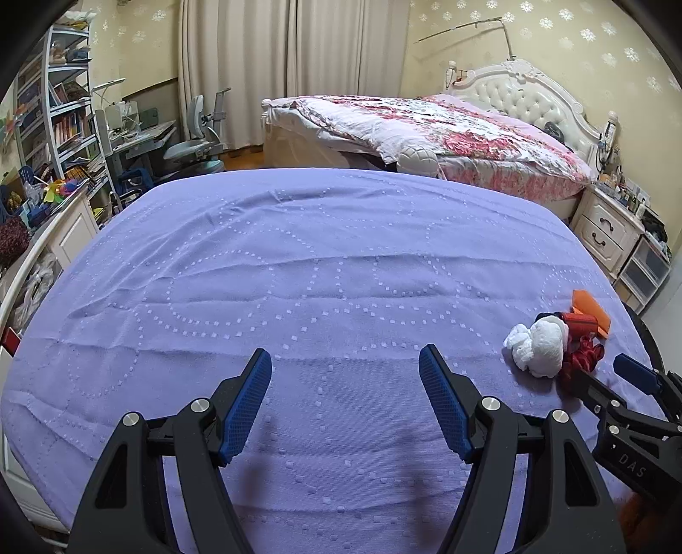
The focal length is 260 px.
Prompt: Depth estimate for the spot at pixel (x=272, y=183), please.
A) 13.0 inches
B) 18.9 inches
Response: A

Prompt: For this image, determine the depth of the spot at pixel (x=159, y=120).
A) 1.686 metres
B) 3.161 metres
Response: A

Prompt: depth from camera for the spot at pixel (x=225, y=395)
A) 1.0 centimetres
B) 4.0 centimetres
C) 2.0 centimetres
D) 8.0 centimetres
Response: D

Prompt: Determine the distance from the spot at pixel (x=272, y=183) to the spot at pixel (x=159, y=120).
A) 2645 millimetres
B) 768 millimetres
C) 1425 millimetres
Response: A

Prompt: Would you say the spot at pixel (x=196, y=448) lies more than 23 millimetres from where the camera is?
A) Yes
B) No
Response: A

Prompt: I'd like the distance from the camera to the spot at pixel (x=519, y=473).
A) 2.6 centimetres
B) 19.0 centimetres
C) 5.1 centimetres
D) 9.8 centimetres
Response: D

